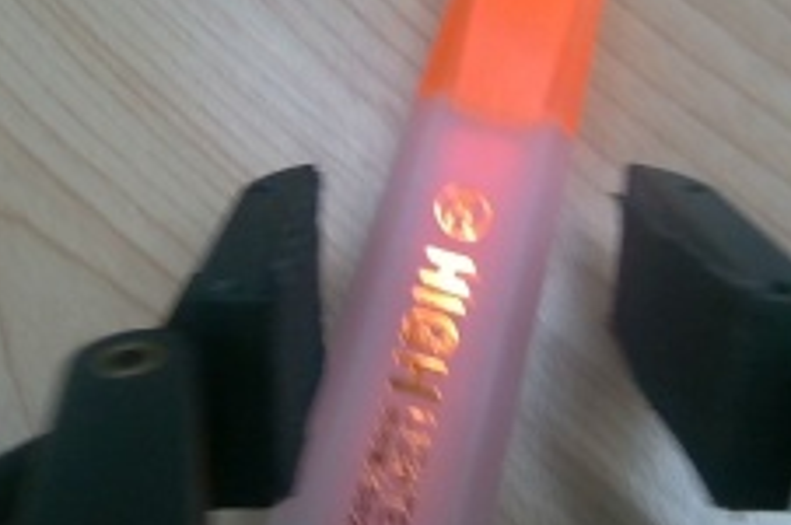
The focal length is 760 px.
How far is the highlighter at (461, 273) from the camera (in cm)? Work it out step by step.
Real span ≈ 2.4 cm
Edges: (369, 243), (542, 300)
Apparent span = √((542 - 369)² + (300 - 243)²) = 182 px
Depth = focal length × real span / apparent span = 760 × 2.4 / 182 = 10.0 cm
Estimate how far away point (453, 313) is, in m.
0.10
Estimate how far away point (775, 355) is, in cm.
6.9
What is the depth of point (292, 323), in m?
0.07
